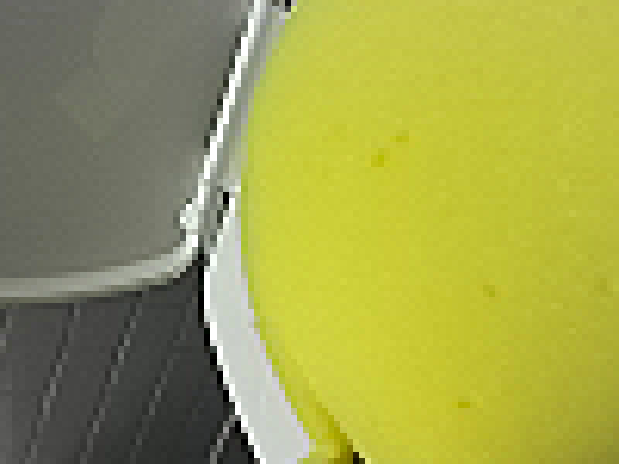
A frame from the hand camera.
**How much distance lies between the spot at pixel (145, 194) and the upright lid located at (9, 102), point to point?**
about 4.1 inches

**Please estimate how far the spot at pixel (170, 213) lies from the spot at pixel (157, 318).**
about 17.6 inches

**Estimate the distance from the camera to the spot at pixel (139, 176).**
about 15.3 inches

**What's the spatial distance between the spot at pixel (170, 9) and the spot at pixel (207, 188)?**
about 4.8 inches

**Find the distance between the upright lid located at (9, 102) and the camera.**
about 13.9 inches

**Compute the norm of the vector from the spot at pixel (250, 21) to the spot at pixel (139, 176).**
about 5.2 inches

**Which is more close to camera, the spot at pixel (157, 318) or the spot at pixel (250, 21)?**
the spot at pixel (250, 21)

